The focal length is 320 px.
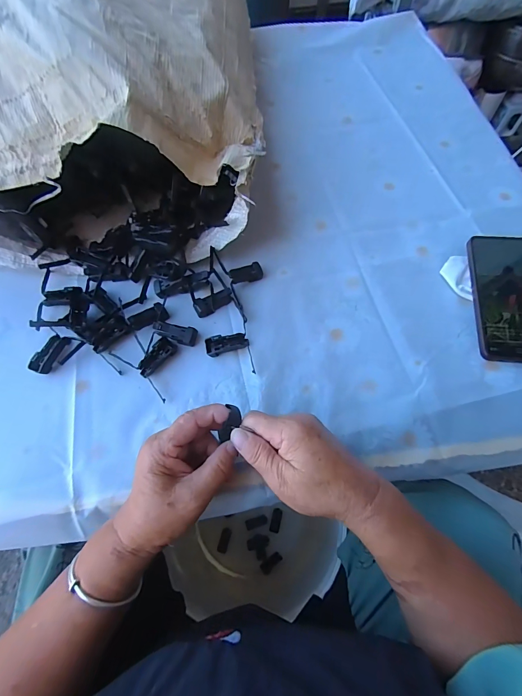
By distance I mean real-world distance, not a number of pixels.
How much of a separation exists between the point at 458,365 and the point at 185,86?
0.407m

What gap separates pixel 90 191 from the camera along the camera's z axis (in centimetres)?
42.4

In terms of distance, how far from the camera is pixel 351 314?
0.395 m

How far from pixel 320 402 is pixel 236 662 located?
21.5 cm

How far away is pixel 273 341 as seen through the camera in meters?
0.373

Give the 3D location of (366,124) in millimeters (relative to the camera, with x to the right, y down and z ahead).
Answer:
(180, -382, 554)

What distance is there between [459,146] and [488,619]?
0.626 meters

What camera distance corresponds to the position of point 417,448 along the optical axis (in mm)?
327

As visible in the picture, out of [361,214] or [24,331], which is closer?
[24,331]

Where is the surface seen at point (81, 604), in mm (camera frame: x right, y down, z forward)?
(-132, 187, 238)

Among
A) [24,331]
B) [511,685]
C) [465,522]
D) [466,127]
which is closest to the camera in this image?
[511,685]

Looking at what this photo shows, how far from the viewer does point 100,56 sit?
275 mm

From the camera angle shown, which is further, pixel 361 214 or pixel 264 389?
pixel 361 214

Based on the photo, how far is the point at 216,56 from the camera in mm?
353

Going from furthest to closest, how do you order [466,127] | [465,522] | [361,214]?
[466,127], [361,214], [465,522]

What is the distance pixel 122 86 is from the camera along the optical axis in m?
0.274

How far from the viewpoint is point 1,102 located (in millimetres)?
320

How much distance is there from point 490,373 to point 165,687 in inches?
15.73

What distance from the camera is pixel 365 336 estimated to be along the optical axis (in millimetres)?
383

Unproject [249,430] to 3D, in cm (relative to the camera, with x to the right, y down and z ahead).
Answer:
(-1.0, 6.8, 27.0)

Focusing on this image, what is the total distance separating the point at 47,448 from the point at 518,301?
542mm

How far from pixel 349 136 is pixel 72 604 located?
2.247 feet

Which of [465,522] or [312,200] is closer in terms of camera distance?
[465,522]
